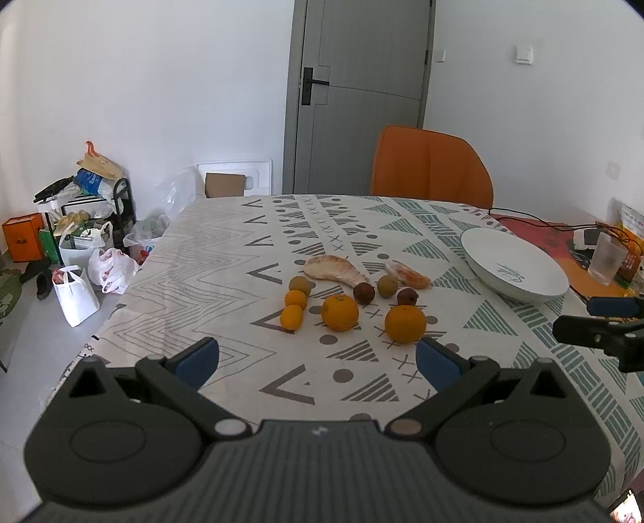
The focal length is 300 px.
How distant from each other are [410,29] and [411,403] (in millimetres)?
2042

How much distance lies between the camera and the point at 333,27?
132.6 cm

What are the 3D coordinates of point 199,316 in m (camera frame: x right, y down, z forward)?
(-0.131, 0.051, 0.306)

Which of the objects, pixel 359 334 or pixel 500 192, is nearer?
pixel 359 334

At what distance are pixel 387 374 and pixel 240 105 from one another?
1712 mm

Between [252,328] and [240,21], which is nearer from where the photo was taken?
[252,328]

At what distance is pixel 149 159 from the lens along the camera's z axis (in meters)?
1.545

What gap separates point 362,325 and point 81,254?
1638mm

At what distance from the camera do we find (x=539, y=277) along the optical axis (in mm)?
412

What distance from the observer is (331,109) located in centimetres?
161.2

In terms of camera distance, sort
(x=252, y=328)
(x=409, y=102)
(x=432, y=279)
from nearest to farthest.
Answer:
(x=252, y=328), (x=432, y=279), (x=409, y=102)

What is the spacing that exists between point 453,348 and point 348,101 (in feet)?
5.590

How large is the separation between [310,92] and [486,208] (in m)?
1.205

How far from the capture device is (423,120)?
1.724m

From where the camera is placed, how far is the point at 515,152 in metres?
1.025

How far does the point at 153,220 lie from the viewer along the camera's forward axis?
1.562m

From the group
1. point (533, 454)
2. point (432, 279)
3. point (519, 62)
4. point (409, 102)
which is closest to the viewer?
point (533, 454)

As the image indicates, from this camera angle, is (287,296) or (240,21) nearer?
(287,296)

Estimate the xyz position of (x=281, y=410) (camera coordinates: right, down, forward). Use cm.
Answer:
(-3.1, 11.4, 22.2)

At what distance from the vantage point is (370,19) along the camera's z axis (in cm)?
131.6

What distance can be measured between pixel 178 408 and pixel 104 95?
2.063 m

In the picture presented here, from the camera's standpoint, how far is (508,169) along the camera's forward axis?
1.092 metres

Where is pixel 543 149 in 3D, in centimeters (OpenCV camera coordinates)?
(88.0, -47.1, 86.7)
